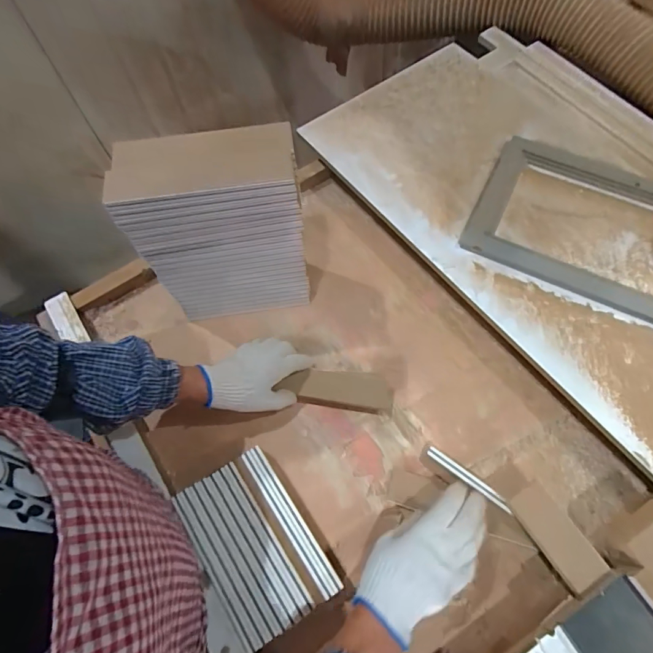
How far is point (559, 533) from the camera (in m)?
0.436
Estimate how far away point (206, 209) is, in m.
0.526
